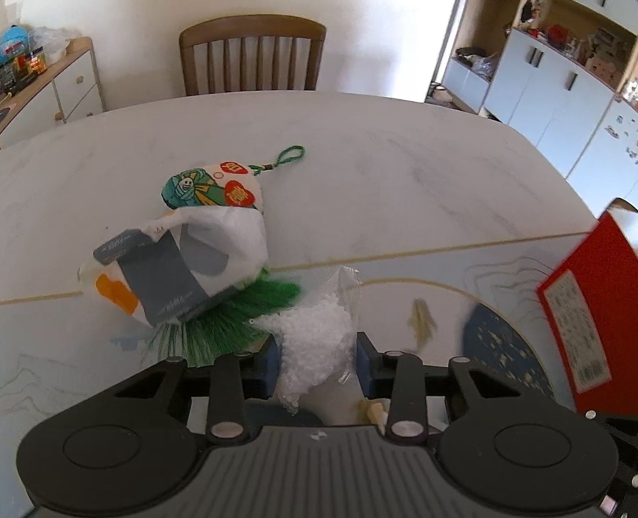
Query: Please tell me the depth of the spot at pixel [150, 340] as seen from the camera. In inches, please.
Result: 6.7 inches.
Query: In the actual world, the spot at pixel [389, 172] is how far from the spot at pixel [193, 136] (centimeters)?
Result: 21.6 centimeters.
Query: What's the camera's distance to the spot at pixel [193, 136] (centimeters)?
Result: 30.3 centimeters.
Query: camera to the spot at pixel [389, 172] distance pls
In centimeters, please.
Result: 30.1 centimeters.
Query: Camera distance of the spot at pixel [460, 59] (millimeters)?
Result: 2191 millimeters.
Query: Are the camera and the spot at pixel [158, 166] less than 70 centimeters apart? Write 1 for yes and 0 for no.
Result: 1
